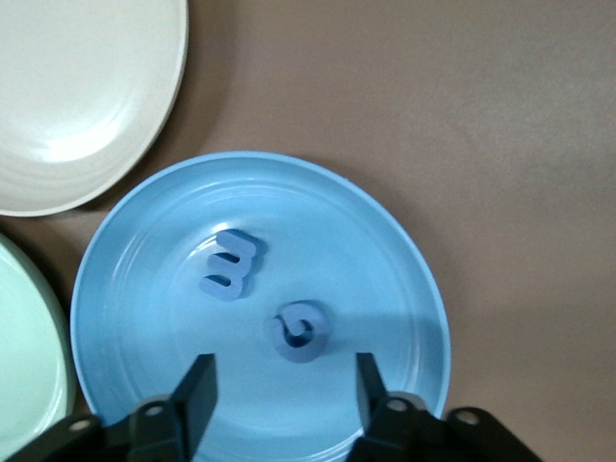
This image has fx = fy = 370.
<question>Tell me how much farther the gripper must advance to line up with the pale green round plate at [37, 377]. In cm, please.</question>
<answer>6.6 cm</answer>
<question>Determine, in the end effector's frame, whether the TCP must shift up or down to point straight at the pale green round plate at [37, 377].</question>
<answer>Down</answer>
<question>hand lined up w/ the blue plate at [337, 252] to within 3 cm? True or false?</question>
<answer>False</answer>
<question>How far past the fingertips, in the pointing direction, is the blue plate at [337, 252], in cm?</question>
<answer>3.2 cm</answer>
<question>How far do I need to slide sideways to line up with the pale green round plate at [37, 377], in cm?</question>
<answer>Left 16.1 cm</answer>
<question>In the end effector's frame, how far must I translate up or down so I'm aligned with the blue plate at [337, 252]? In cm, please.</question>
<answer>Up 4.6 cm</answer>
